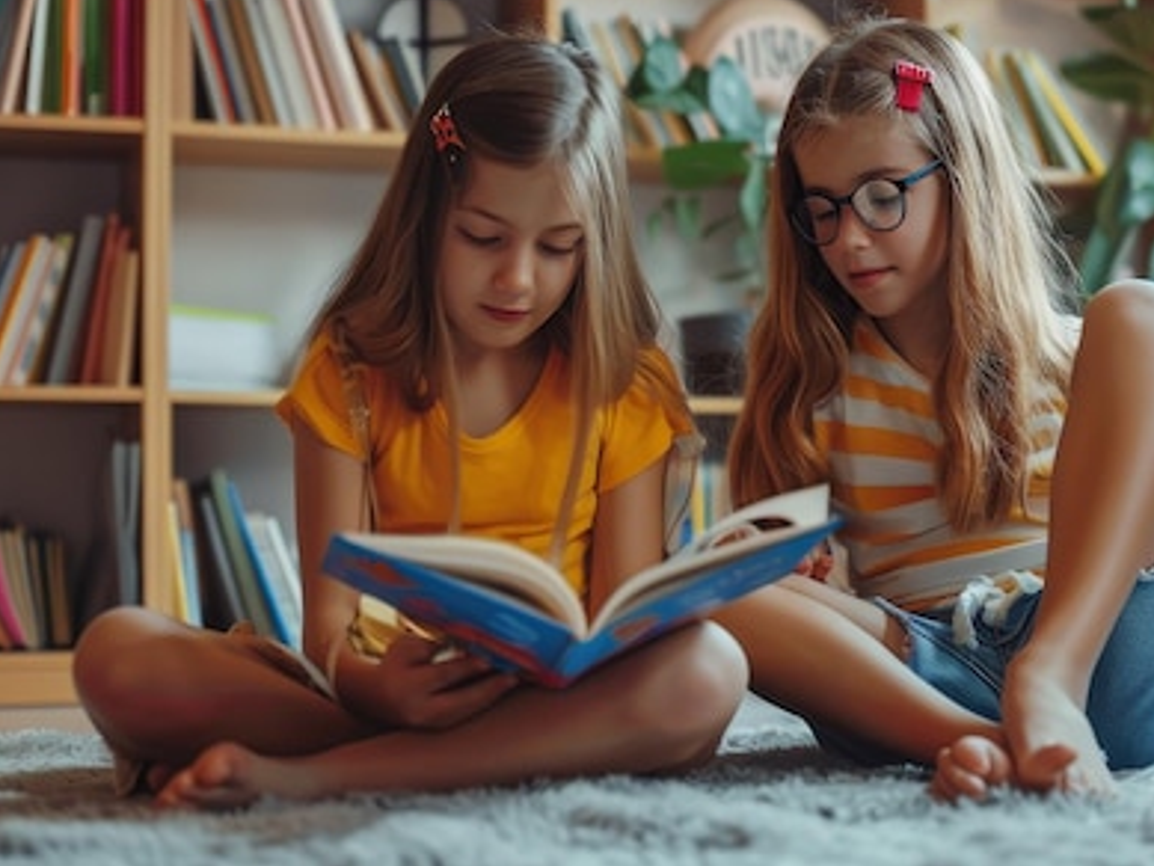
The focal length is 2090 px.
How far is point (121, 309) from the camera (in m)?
3.039
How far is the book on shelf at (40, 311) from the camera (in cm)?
306.6
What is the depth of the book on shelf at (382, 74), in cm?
319.5
